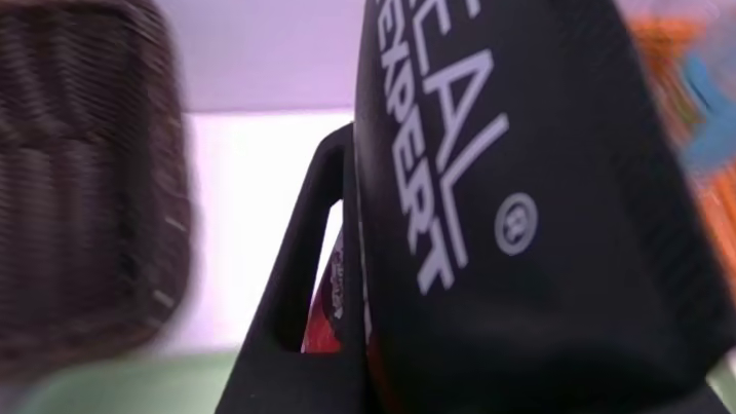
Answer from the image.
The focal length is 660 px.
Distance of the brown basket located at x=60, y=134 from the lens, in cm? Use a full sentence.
The camera sees the brown basket located at x=60, y=134 at a depth of 38.8 centimeters.

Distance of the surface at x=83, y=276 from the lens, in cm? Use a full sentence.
The camera sees the surface at x=83, y=276 at a depth of 36.1 centimeters.

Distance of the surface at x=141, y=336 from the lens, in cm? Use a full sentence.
The camera sees the surface at x=141, y=336 at a depth of 25.6 centimeters.

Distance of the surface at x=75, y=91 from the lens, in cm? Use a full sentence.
The camera sees the surface at x=75, y=91 at a depth of 36.7 centimeters.

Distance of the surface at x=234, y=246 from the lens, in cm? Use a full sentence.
The camera sees the surface at x=234, y=246 at a depth of 39.5 centimeters.

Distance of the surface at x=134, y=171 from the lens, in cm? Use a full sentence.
The camera sees the surface at x=134, y=171 at a depth of 36.6 centimeters.

